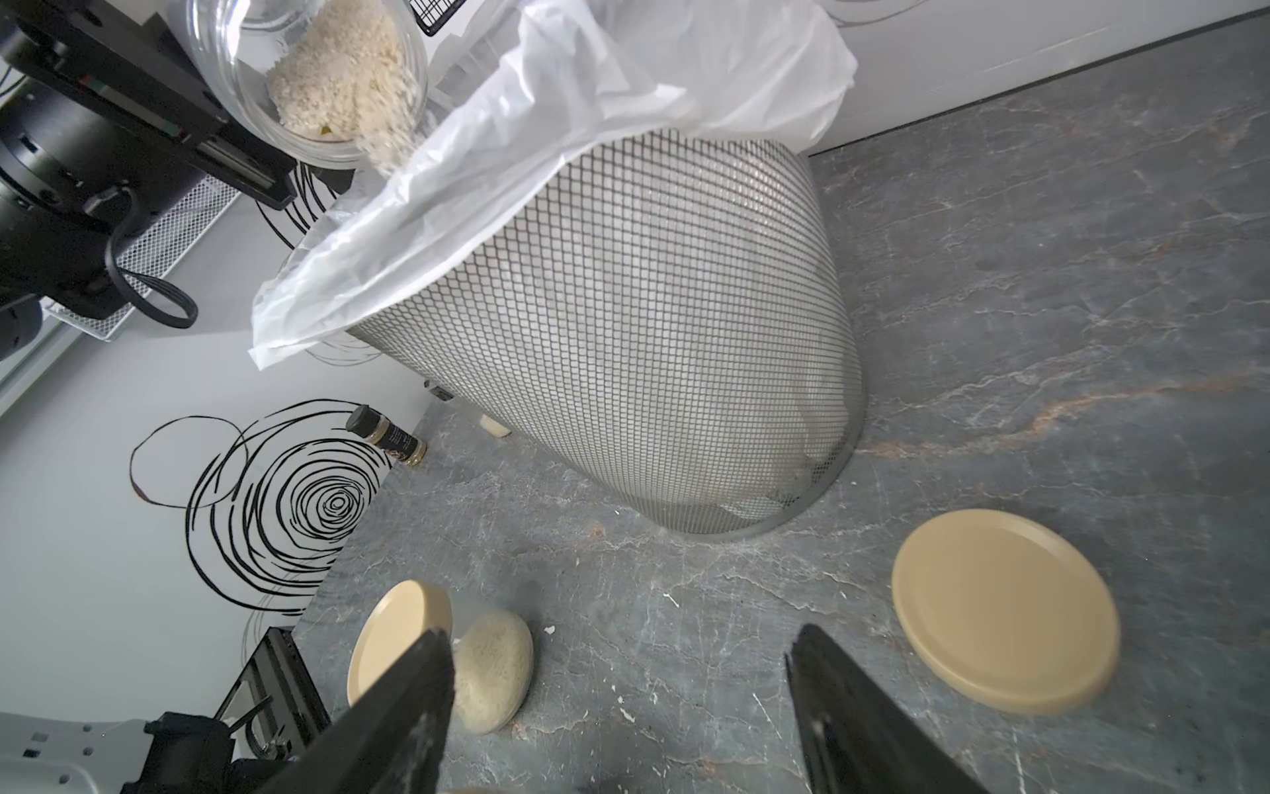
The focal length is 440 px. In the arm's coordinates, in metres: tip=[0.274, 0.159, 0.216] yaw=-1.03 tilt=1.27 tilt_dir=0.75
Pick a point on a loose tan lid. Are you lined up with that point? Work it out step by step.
Loose tan lid: at (1003, 612)
Where the gripper would land if it went straight down: (862, 756)
Gap right in the image ≈ 0.081 m
Gap up in the image ≈ 0.044 m
Image right, in the arm's axes = (cos(yaw), sin(yaw)) = (cos(-1.03), sin(-1.03)) = (0.515, -0.857)
Image up, in the arm's axes = (-sin(yaw), cos(yaw)) = (0.857, 0.515)
Move = gap right × image right + gap up × image up = 0.081 × (0.515, -0.857) + 0.044 × (0.857, 0.515) = (0.079, -0.047) m
Target = tip + move = (0.274, 0.159) + (0.079, -0.047) = (0.353, 0.112) m
Length of the move = √(0.079² + (-0.047)²) = 0.092 m
Lined up (within 0.02 m)? 0.092 ≥ 0.02, so no
